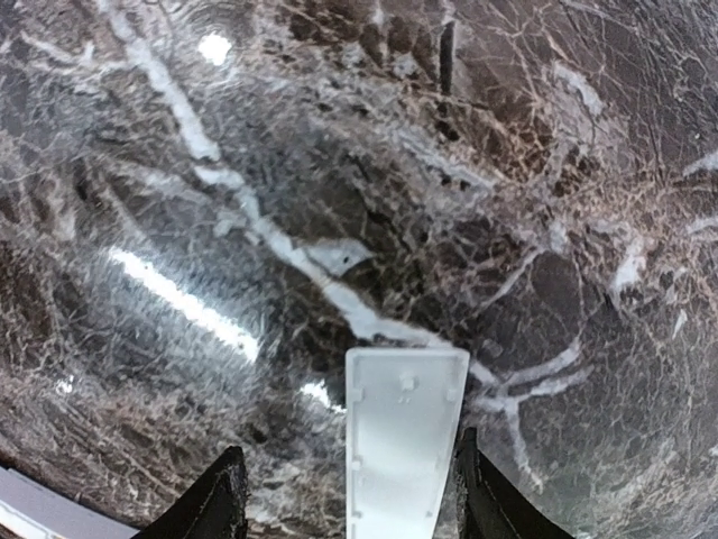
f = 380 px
Q: How far is the cover located at <404, 438> from where the picture was taken? Answer in a sentence.
A: The cover located at <404, 438> is at a depth of 10cm.
Q: Give me the range from the camera to the surface at <467, 318>. Answer in a sentence.
A: The camera is separated from the surface at <467, 318> by 9cm.
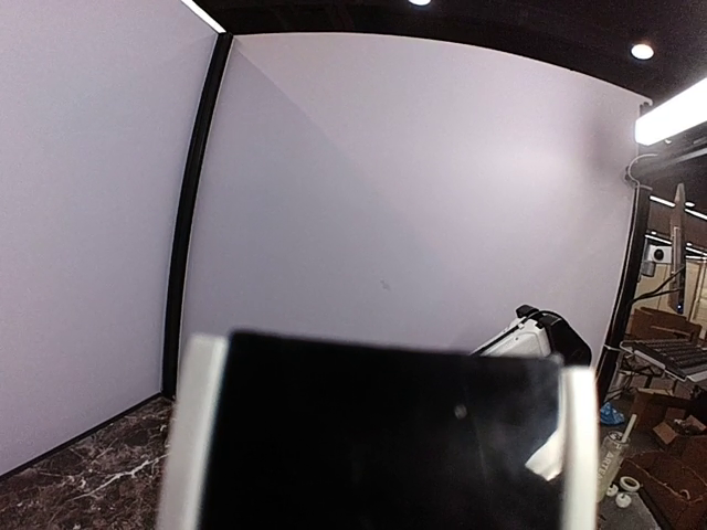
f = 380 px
Q: How far is the surface at <266, 17> from where the picture was taken? Answer in a sentence.
A: The surface at <266, 17> is at a depth of 266cm.
Q: Give me the range from the camera to the surface at <244, 286>. Answer in a sentence.
A: The camera is separated from the surface at <244, 286> by 86cm.
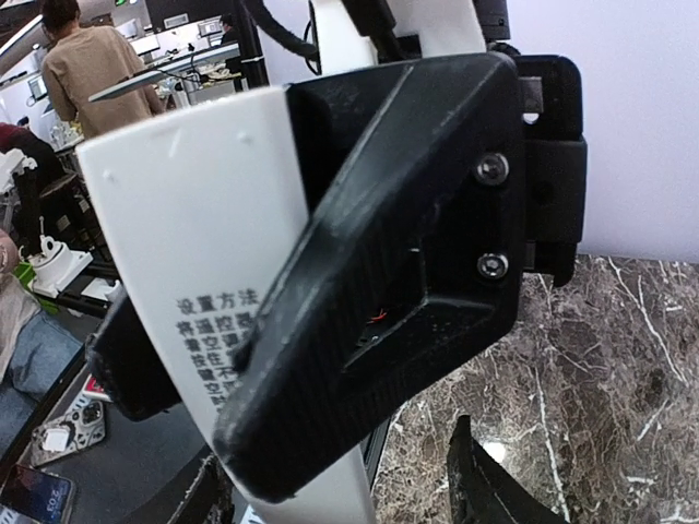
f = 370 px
Q: How far is the surface at <374, 13> from where the picture was taken? Answer in a sentence.
A: The surface at <374, 13> is at a depth of 8cm.
Q: Give me the range from the camera to the surface at <643, 119>. Answer in a sentence.
A: The camera is separated from the surface at <643, 119> by 45cm.
